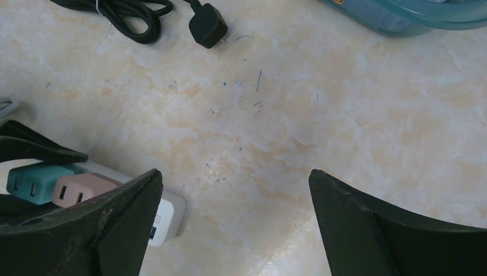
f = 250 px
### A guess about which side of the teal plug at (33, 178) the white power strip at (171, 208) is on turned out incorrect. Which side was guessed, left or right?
left

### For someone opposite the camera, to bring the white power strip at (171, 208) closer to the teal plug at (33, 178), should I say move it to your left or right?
right

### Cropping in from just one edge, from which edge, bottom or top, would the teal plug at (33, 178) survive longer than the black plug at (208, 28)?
top

